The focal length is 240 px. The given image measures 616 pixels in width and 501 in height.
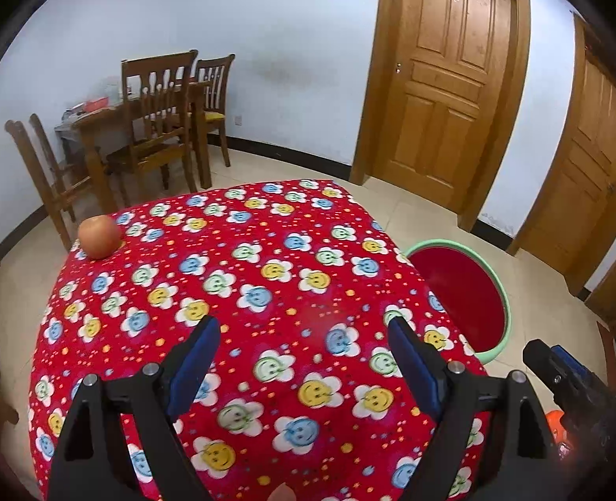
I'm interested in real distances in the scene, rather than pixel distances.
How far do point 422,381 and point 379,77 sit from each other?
5.417 feet

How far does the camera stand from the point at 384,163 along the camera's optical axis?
1.74 meters

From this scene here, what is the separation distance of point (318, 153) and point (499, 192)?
1.36 m

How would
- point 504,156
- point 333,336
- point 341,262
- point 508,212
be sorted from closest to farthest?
point 333,336 → point 341,262 → point 504,156 → point 508,212

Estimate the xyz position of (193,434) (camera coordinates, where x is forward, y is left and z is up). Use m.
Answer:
(0.140, 0.095, -0.153)

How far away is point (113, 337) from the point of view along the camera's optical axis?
0.626 ft

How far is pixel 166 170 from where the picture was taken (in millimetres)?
1529

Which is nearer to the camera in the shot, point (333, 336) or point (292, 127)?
point (333, 336)

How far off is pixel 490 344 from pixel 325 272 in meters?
0.32

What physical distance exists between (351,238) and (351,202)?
10.6cm

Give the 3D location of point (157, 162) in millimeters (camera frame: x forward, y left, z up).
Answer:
(988, 757, 446)

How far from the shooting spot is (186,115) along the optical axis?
101.3 centimetres

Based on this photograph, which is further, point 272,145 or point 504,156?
point 272,145

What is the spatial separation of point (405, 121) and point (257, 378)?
1813 mm

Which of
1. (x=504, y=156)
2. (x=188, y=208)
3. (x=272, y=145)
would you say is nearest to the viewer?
(x=188, y=208)

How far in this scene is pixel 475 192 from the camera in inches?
51.49

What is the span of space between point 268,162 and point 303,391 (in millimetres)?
1948

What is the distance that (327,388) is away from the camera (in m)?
0.19

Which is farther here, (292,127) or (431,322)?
(292,127)

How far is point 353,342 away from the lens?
22.9cm

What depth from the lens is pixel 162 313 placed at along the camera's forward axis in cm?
22.8

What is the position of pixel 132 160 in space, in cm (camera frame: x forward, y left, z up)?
(86.1, 82.5, 42.5)

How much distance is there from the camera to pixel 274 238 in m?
0.34
